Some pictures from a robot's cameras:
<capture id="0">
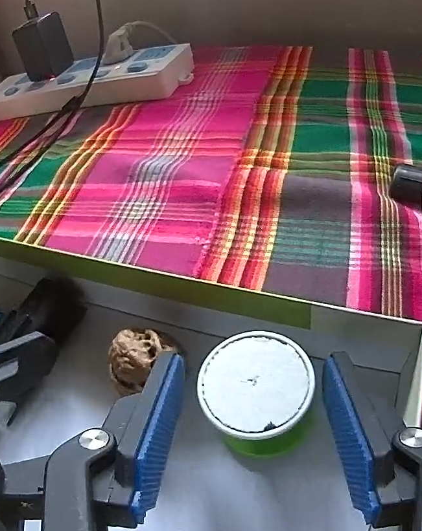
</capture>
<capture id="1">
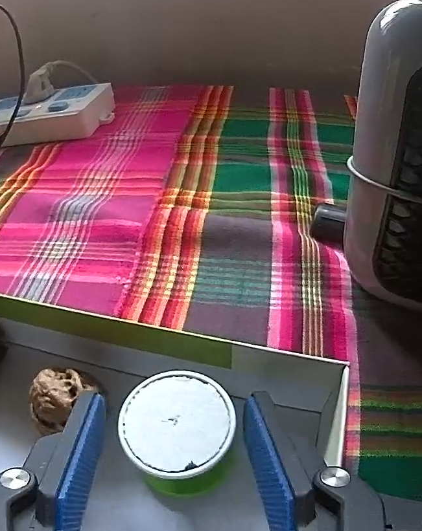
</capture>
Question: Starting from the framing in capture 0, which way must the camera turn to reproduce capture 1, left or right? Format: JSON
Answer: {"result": "right"}

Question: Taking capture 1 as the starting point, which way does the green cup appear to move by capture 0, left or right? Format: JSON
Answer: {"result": "right"}

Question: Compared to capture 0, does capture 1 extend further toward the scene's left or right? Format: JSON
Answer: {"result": "right"}

